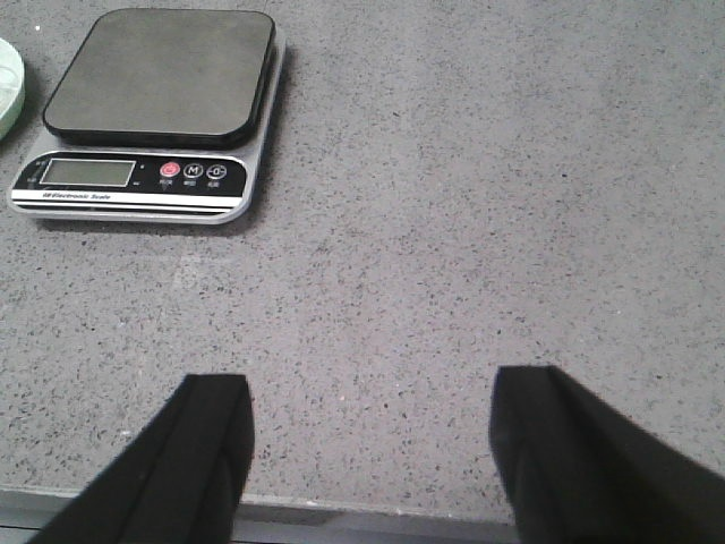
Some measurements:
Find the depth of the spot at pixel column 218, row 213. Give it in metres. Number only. 0.33
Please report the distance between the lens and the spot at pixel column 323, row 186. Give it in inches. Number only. 15
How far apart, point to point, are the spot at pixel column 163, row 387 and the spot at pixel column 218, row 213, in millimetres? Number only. 103
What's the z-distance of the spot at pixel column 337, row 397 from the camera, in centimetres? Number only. 28
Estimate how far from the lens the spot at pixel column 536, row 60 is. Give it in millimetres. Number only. 452
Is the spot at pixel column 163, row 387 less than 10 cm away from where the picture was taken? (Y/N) N
